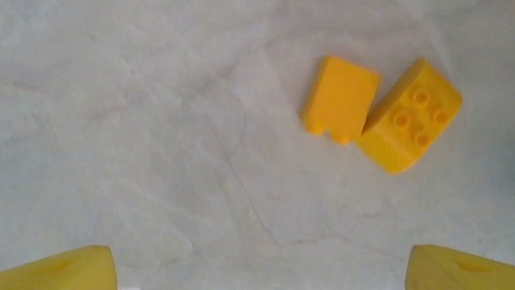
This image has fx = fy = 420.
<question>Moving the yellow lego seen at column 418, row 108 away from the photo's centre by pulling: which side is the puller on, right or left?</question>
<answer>right</answer>
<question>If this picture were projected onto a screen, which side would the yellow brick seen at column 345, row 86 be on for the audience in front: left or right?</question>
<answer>right</answer>
